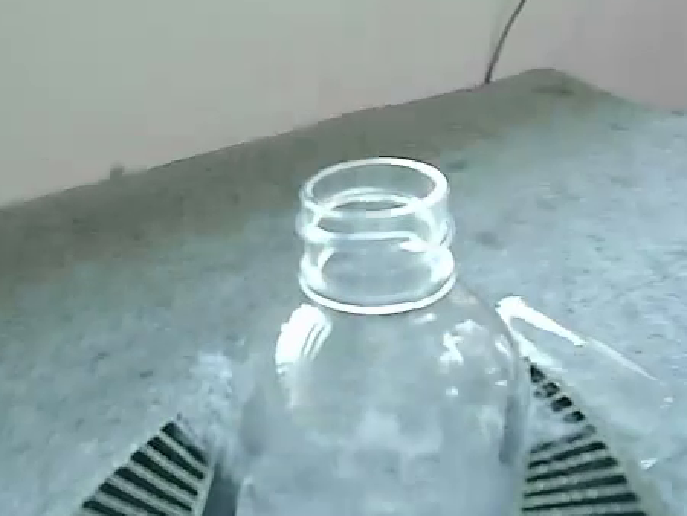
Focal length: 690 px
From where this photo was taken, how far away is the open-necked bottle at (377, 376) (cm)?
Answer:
~11.0 centimetres.
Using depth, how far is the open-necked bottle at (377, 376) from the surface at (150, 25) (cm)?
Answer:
~41.6 centimetres.
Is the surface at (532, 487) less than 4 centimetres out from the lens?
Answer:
No.
